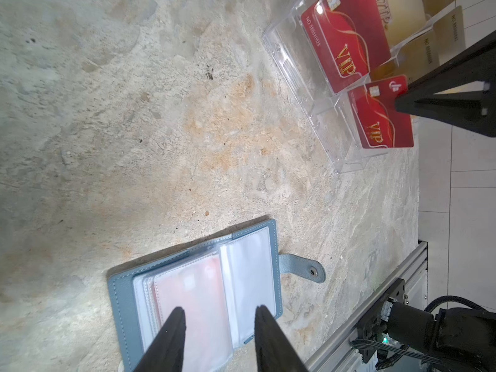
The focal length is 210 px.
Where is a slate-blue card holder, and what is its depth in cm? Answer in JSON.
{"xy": [122, 296], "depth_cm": 13.8}
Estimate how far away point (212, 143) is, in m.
0.180
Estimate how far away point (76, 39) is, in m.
0.124
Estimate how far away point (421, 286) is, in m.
0.553
